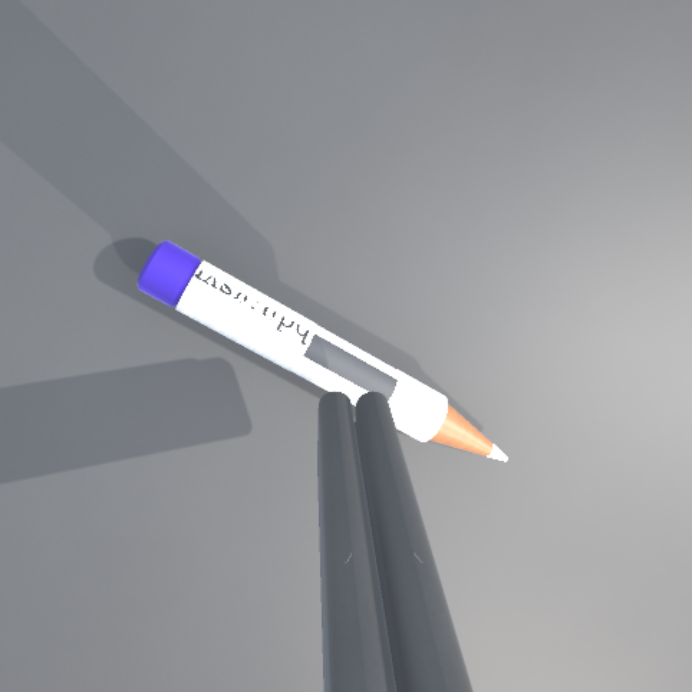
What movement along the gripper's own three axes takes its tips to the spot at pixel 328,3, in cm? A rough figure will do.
left: 0, then up: 9, then forward: 5
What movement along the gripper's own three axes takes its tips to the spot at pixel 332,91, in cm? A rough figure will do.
left: 0, then up: 7, then forward: 5
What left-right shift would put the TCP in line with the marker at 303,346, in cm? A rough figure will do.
left: 1
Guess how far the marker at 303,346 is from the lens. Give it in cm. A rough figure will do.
12
